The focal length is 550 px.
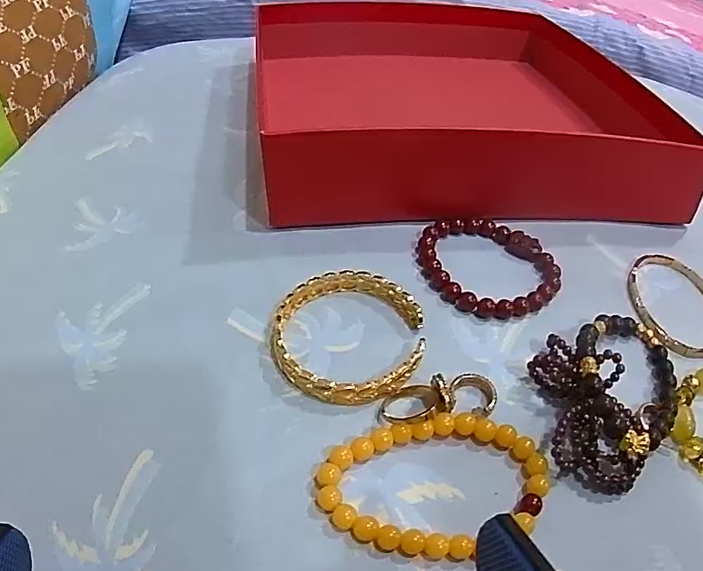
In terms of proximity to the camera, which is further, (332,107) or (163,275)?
(332,107)

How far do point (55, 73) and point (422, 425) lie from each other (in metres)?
0.379

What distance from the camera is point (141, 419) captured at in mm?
173

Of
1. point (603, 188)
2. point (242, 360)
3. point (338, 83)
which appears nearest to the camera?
point (242, 360)

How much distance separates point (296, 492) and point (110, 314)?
109 millimetres

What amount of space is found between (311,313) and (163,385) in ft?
0.208

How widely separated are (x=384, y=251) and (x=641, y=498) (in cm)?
14.6

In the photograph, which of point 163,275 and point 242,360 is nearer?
point 242,360

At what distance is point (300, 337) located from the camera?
204mm

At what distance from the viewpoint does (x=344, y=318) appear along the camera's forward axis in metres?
0.211

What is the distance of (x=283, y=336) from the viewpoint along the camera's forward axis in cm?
20.3

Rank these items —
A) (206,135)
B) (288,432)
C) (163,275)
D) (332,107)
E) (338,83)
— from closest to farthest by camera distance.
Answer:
1. (288,432)
2. (163,275)
3. (206,135)
4. (332,107)
5. (338,83)

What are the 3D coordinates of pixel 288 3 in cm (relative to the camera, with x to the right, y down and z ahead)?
(-3.9, -22.2, 38.6)

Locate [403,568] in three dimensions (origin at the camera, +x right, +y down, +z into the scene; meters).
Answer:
(0.017, 0.080, 0.142)

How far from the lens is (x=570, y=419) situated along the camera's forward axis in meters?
0.171

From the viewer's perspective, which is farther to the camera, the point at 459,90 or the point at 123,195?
the point at 459,90

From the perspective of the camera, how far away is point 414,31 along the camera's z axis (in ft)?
1.363

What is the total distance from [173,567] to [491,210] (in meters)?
0.205

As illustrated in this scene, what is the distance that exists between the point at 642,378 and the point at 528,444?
0.068 meters

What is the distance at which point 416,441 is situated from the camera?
0.173 metres

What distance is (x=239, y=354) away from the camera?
0.642ft

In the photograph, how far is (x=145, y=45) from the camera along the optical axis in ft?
1.715

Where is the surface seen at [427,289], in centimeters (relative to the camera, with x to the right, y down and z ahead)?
(3.2, 0.1, 22.5)
